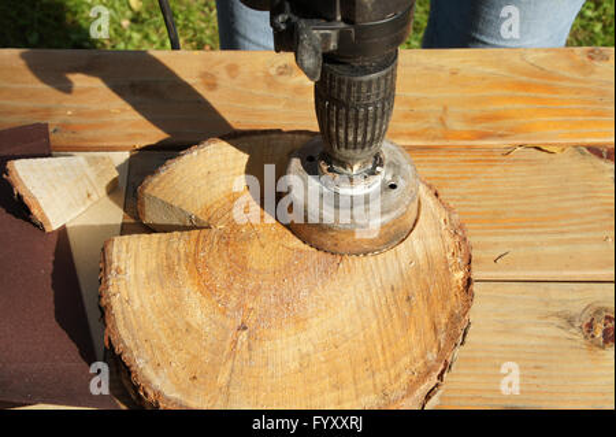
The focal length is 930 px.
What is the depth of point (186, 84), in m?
0.677
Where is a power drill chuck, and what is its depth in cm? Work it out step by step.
Pixel: (355, 111)
Opposite edges: (342, 171), (363, 66)
Span in the image = sqrt((363 - 342)^2 + (171 - 66)^2) = 107 px
Physical span ≈ 5.6 cm
Depth = focal length * physical span / span in the image = 930 * 5.6 / 107 = 48.7 cm
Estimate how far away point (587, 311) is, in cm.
59.3
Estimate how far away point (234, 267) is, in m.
0.533
